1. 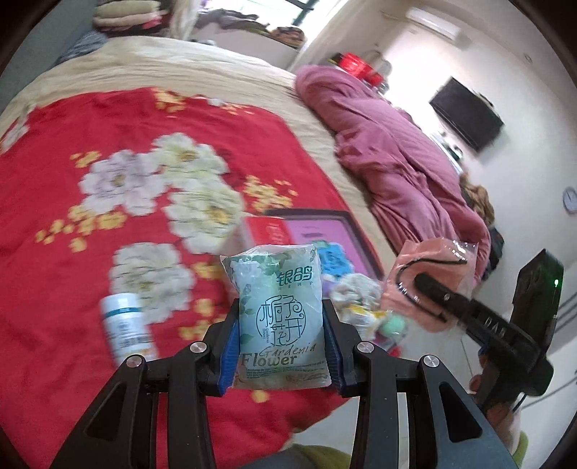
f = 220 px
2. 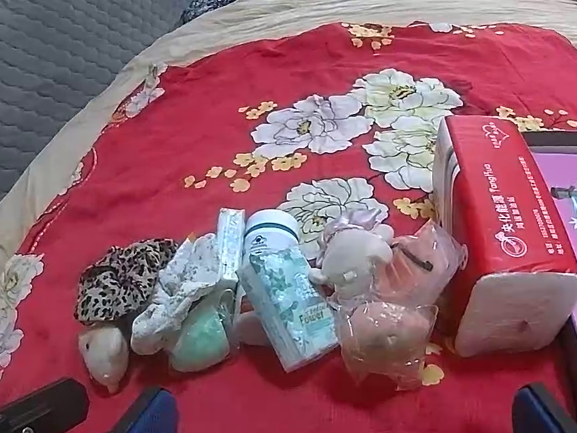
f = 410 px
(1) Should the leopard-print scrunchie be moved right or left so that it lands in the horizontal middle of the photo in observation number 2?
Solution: right
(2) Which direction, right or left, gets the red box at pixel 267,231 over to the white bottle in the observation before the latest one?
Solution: left
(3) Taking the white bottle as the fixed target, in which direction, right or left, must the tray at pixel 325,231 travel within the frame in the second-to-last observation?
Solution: left
